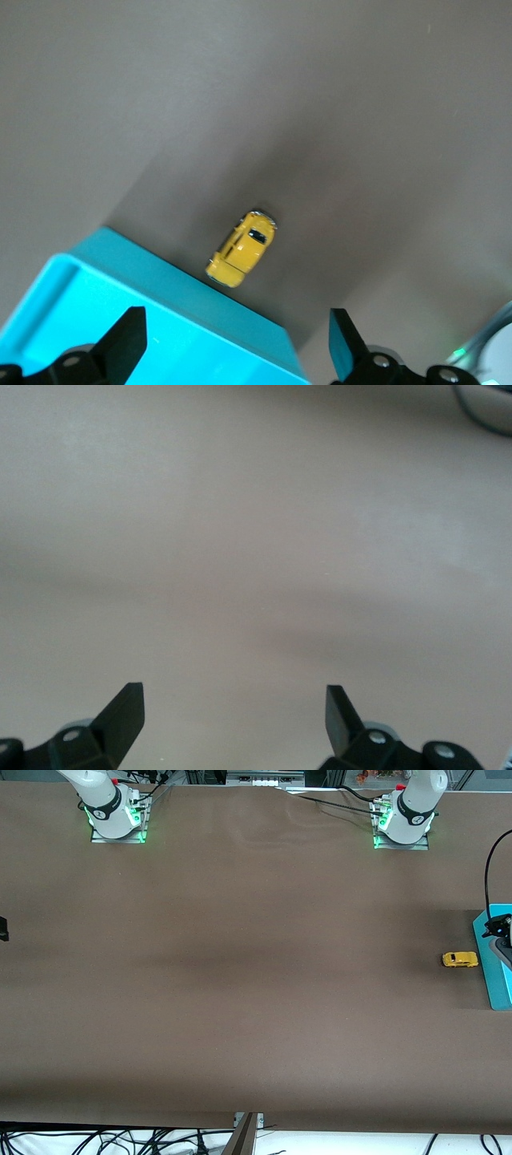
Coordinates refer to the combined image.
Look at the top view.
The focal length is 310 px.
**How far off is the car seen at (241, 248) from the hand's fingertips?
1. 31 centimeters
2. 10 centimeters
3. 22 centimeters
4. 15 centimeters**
3

